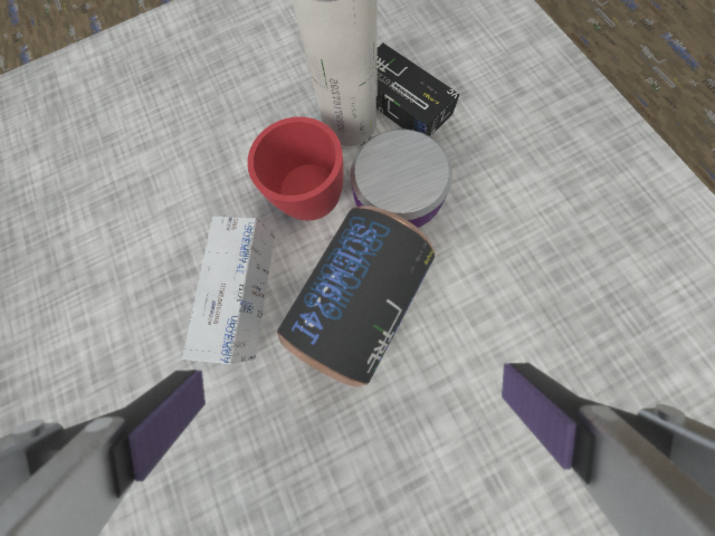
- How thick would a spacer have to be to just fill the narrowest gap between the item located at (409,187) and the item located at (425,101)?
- 13 millimeters
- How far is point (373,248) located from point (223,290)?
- 118 millimeters
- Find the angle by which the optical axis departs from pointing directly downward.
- 14 degrees
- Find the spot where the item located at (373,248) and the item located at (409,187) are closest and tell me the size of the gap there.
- 9 millimeters
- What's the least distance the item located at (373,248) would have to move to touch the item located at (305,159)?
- 22 millimeters
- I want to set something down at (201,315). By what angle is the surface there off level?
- 0 degrees
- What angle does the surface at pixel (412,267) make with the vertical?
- 44 degrees
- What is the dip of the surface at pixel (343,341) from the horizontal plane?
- 17 degrees
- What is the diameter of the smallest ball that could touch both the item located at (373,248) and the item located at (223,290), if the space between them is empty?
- 30 millimeters
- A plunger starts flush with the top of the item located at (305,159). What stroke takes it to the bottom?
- 49 millimeters
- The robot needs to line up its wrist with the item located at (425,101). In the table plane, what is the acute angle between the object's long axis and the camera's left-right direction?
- 44 degrees
